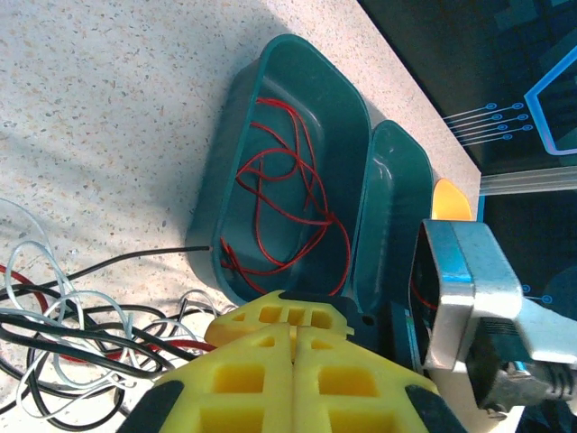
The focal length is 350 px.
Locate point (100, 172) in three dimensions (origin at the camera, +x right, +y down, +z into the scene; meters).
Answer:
(-0.138, -0.032, 0.256)

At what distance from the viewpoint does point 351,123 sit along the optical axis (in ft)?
1.30

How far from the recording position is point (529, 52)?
527 mm

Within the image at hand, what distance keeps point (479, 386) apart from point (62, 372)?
0.25m

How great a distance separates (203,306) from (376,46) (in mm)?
458

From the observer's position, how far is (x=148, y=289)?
0.907 feet

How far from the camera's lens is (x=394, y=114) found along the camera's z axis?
0.56m

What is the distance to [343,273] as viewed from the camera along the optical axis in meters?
0.35

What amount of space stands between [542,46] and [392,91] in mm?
219

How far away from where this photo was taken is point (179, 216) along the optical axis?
0.978 feet

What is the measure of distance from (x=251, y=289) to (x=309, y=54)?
230mm

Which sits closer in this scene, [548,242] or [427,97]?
[427,97]

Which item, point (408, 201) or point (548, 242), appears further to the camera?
point (548, 242)

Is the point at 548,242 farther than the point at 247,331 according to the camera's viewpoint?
Yes

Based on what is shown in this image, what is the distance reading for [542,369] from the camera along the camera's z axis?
0.10m

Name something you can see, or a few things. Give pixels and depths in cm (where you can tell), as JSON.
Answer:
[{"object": "looped red cable", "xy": [279, 194]}, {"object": "orange tray", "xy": [448, 200], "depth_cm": 57.4}, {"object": "dark green tray", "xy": [227, 180], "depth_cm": 25.6}, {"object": "cables", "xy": [81, 334]}]

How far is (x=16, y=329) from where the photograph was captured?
211 millimetres

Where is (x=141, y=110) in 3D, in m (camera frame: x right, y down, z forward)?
(-0.117, -0.084, 0.278)
